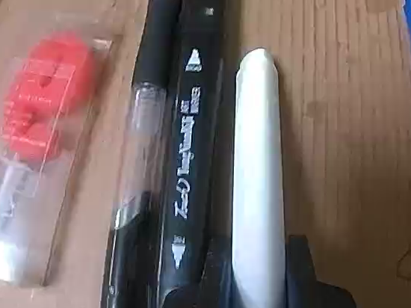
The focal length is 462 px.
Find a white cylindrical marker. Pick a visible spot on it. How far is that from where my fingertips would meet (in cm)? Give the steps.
Where the fingertips would meet: pixel (257, 252), depth ≈ 13.1 cm
White cylindrical marker: pixel (258, 178), depth ≈ 11.6 cm
Forward = object depth - fingertip depth = 11.6 - 13.1 = -1.5 cm
Right of the fingertips ≈ 0.0 cm
Down from the fingertips ≈ -2.3 cm
Distance = √(forward² + right² + down²) = √((-1.5)² + 0.0² + (-2.3)²) = 2.7 cm
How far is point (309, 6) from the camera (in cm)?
16.0
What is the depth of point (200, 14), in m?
0.14
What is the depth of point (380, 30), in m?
0.16
